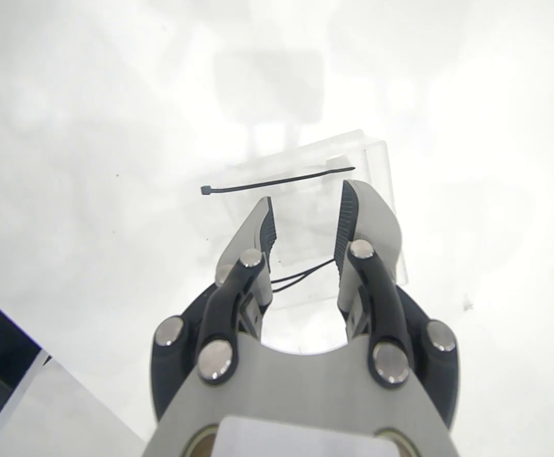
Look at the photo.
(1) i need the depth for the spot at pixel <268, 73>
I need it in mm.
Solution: 131 mm
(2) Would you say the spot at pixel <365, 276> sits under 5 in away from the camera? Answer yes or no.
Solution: yes
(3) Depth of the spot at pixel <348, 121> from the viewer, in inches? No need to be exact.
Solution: 5 in
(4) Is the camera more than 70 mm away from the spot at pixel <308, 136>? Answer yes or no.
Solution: yes
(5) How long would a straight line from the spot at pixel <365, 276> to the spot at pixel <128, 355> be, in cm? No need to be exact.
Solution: 28 cm
